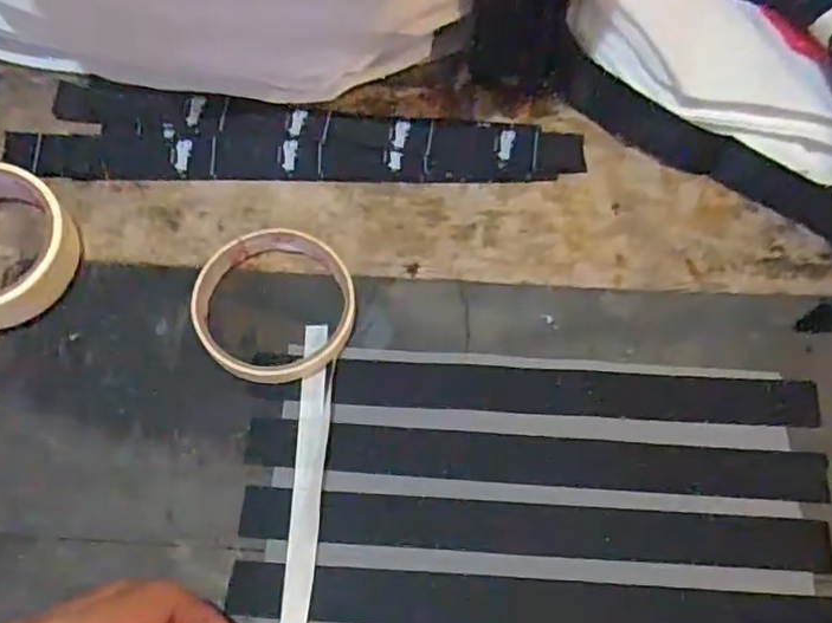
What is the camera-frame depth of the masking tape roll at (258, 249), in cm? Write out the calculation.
Edge pixels: (190, 306), (356, 306)
Actual size parallel to the image plane ~ 8.9 cm
Apparent size = 356 - 190 = 166 px
Focal length ~ 670 px
Distance = focal length * actual size / apparent size = 670 * 8.9 / 166 = 35.9 cm
